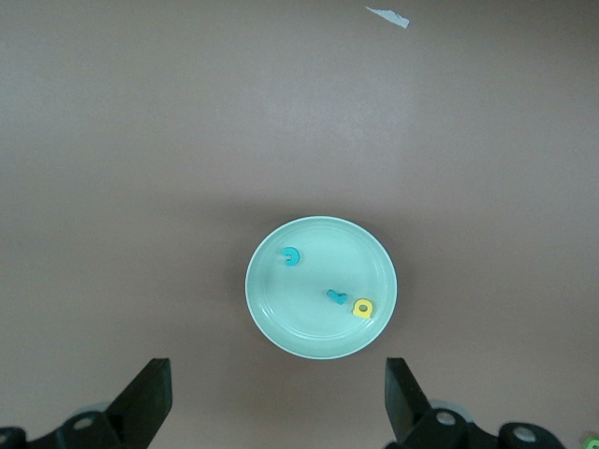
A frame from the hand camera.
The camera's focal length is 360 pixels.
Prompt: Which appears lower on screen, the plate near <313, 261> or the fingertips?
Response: the fingertips

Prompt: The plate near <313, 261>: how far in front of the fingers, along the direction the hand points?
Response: 32.5 cm

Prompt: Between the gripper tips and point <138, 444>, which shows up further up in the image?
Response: the gripper tips

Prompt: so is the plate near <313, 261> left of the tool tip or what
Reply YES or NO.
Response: NO

